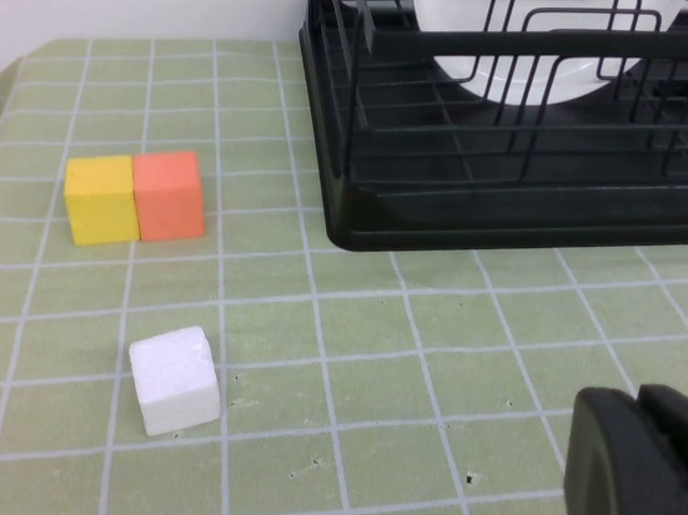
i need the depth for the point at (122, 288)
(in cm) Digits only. 42.2
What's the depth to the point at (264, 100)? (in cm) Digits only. 59.3
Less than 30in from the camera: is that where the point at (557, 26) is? yes
